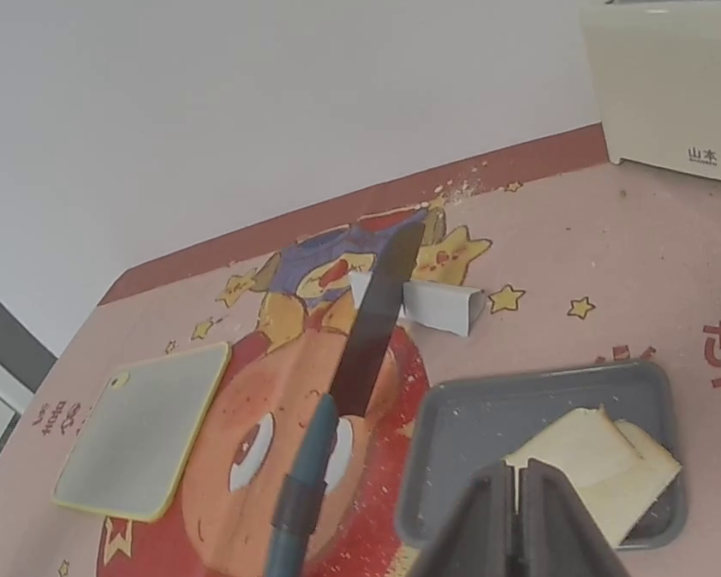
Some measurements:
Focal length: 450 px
<question>Tell me the distance between the camera and the grey cutting board seen at <140, 429>. Use a full sentence.</question>
<answer>The camera is separated from the grey cutting board seen at <140, 429> by 491 mm.</answer>
<question>Distance of the dark grey plate seen at <469, 429> from the lens? Use a full sentence.</question>
<answer>The dark grey plate seen at <469, 429> sits 274 mm from the camera.</answer>
<question>Between point <117, 126> and the knife seen at <343, 380>, how far is it? Use a full sentence.</question>
<answer>The straight-line distance between the knife seen at <343, 380> and point <117, 126> is 643 mm.</answer>
<question>Which one is more distant from the lens: point <292, 199> or the knife seen at <343, 380>? Use a full sentence.</question>
<answer>Of point <292, 199> and the knife seen at <343, 380>, the more remote from the camera is point <292, 199>.</answer>
<question>Point <583, 173> and point <383, 271>: which of them is farther from the lens? Use a full sentence.</question>
<answer>Depth comparison of point <583, 173> and point <383, 271>: the farther is point <583, 173>.</answer>
<question>Compute the depth of point <672, 365> in camera coordinates. Tell me briefly.</question>
<answer>The camera sees point <672, 365> at a depth of 220 mm.</answer>
<question>Kindly provide the distance between the dark grey plate seen at <469, 429> and the grey cutting board seen at <140, 429>. Use a full sentence.</question>
<answer>As the crow flies, the dark grey plate seen at <469, 429> to the grey cutting board seen at <140, 429> is 385 mm.</answer>
<question>Please estimate how far point <292, 199> lies from point <359, 562>. Use a full sentence.</question>
<answer>The real-world distance between point <292, 199> and point <359, 562> is approximately 526 mm.</answer>
